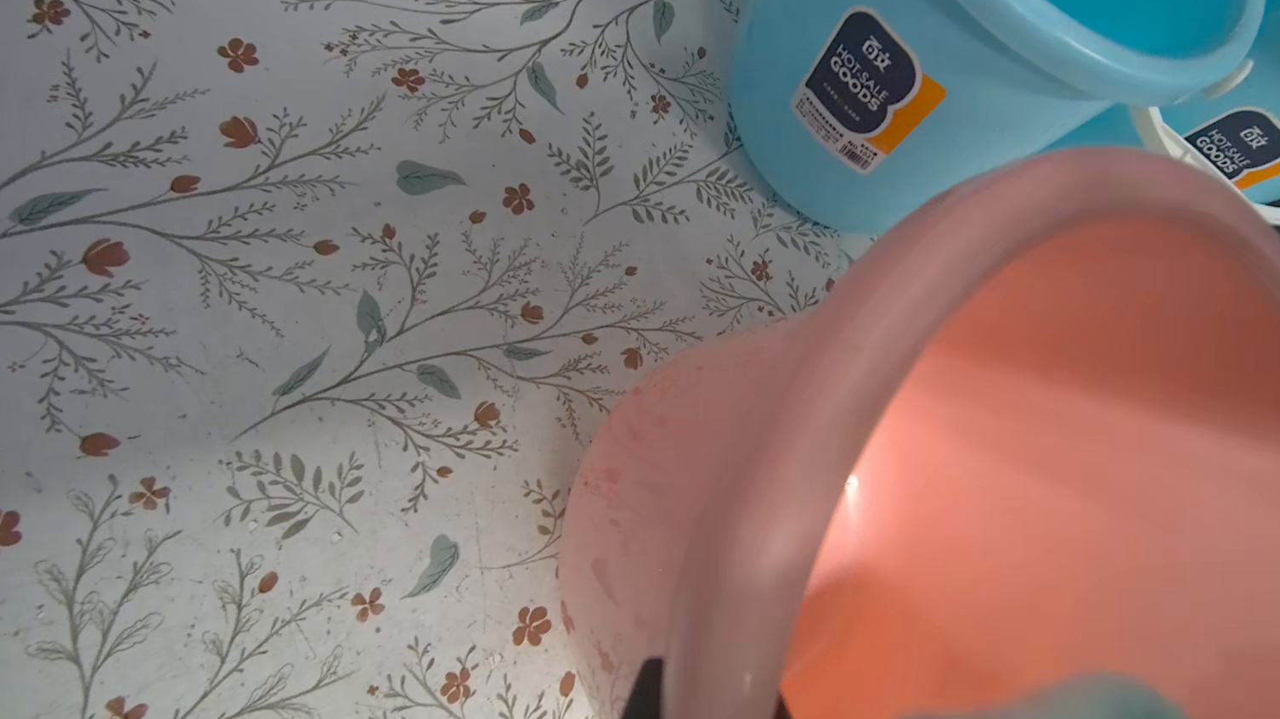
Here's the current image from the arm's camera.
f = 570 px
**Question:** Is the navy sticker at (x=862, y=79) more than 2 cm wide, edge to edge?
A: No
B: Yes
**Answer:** B

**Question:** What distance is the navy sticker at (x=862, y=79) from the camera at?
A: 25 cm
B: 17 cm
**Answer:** A

